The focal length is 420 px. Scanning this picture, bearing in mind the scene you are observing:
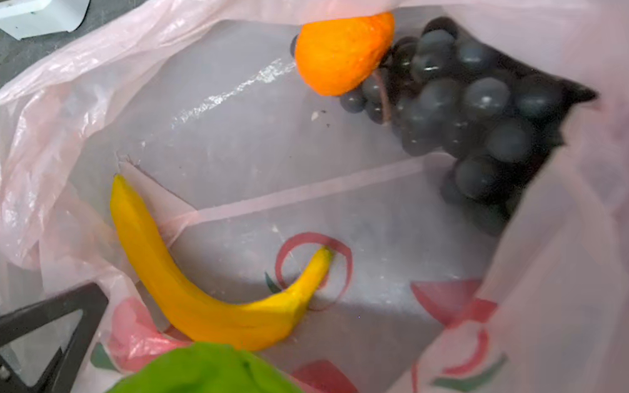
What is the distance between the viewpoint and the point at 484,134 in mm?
209

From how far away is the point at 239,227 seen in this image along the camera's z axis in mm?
295

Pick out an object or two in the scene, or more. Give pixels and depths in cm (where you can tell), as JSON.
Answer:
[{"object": "open pale pink plastic bag", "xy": [615, 278]}, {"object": "banana", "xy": [208, 319], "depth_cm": 25.6}, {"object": "orange", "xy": [342, 50], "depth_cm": 22.5}]

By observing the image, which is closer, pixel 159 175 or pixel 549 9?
pixel 549 9

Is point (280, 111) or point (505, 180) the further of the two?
point (280, 111)

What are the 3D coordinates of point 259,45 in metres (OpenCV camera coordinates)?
(-0.046, -0.110, 0.328)

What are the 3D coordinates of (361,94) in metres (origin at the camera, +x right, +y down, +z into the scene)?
(0.025, -0.057, 0.267)

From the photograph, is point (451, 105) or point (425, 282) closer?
point (451, 105)

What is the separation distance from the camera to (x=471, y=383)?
0.166 m

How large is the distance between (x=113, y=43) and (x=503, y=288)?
185mm

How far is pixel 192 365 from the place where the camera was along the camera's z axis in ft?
0.254

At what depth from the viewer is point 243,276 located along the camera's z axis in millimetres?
285

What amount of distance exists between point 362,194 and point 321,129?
0.052m

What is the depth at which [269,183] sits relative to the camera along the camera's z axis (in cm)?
29.6

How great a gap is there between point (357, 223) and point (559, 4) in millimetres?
141

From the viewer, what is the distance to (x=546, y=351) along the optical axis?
6.05 inches

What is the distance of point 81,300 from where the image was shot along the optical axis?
21.6cm

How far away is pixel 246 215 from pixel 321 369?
106 mm
